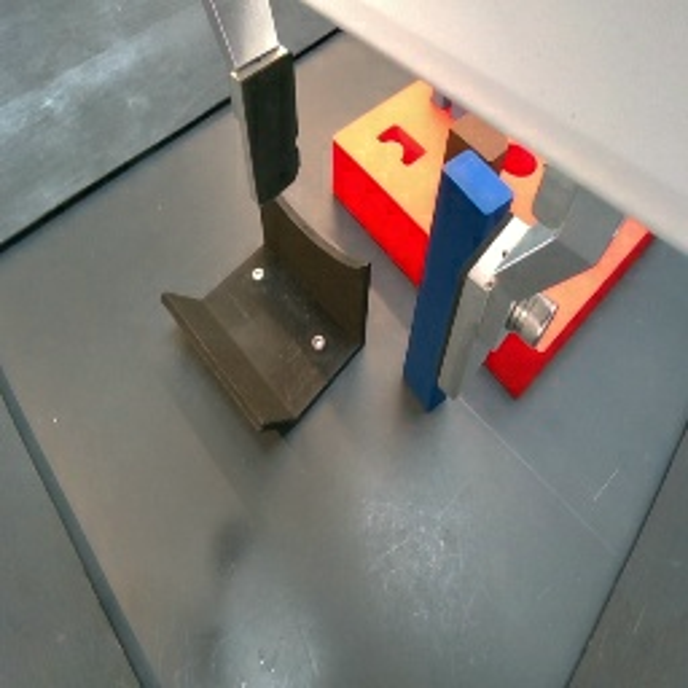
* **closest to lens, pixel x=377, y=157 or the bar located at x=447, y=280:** the bar located at x=447, y=280
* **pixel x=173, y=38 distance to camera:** 17.8 inches
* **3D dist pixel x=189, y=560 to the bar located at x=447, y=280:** 8.3 inches
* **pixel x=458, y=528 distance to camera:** 11.0 inches
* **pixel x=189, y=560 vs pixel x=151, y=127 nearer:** pixel x=189, y=560
